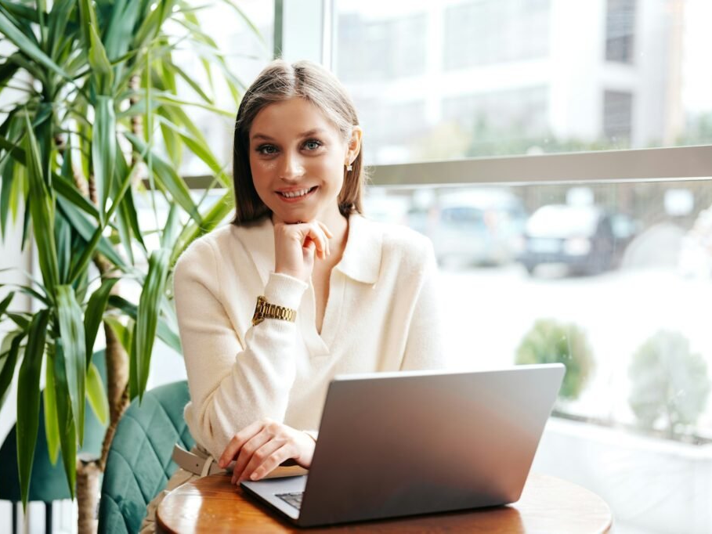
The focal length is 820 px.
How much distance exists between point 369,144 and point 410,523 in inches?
59.3

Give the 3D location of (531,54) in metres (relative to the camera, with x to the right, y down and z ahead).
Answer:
(0.43, -0.52, 2.01)

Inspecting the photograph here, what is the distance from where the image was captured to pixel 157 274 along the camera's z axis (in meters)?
1.87

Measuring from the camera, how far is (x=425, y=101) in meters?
2.28

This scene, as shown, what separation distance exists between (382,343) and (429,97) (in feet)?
2.99

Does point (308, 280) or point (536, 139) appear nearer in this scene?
point (308, 280)

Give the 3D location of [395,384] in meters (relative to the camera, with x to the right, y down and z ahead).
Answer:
(0.05, 0.14, 0.98)

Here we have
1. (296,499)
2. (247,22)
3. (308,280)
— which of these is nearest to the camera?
(296,499)

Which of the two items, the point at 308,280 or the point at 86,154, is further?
the point at 86,154

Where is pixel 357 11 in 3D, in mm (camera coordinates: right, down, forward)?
(5, -766, 2447)

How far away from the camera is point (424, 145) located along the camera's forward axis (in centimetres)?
226

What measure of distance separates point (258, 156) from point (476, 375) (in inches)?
29.3

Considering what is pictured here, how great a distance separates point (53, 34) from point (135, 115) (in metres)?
0.28

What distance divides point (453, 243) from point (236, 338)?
2.78 ft

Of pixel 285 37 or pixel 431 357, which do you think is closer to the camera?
pixel 431 357

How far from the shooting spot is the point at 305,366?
158 centimetres

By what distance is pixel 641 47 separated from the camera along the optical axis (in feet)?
5.81

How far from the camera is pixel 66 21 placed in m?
2.01

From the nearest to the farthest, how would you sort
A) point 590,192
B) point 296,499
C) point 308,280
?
point 296,499 → point 308,280 → point 590,192

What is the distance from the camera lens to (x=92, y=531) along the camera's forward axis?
223cm

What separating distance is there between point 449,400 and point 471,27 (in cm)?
140

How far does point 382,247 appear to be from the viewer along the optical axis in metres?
1.67

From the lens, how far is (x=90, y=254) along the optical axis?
76.5 inches
